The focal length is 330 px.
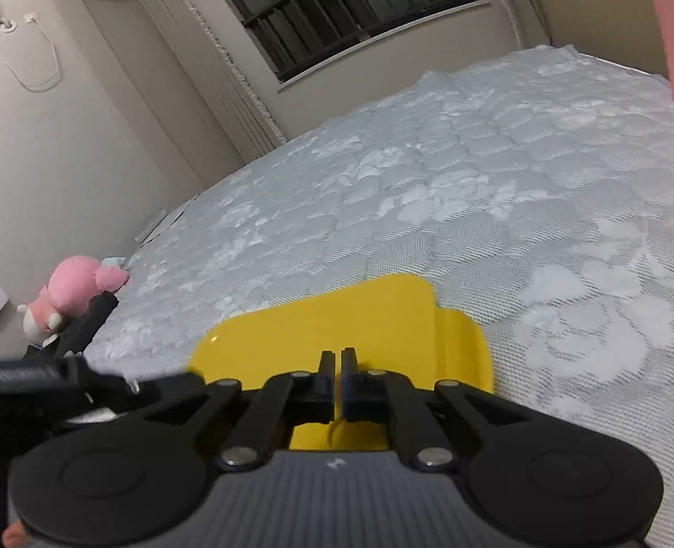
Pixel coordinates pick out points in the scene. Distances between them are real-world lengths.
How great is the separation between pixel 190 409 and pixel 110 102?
6.525 feet

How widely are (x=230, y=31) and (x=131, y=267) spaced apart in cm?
166.2

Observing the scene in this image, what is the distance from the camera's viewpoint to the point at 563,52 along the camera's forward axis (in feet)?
2.031

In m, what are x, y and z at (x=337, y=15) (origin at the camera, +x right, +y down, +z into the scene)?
(0.003, -1.602, 1.610)

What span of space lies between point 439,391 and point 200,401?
0.209 feet

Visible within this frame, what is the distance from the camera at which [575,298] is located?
18.5 centimetres

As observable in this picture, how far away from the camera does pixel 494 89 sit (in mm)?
587

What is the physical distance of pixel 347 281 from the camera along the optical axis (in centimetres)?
33.8

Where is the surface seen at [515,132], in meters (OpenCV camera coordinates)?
(0.259, -0.207, 0.403)

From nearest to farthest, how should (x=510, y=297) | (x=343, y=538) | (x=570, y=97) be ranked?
(x=343, y=538) → (x=510, y=297) → (x=570, y=97)

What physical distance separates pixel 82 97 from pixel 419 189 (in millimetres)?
1817

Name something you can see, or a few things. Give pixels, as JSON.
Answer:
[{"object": "container", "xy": [337, 327]}]

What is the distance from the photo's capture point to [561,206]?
0.254m

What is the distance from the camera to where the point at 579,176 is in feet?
0.877

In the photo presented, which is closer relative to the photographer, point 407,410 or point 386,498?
point 386,498

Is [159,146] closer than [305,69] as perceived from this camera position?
Yes

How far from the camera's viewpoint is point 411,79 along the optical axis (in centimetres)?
169.0

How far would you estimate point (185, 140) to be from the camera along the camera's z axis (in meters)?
1.779
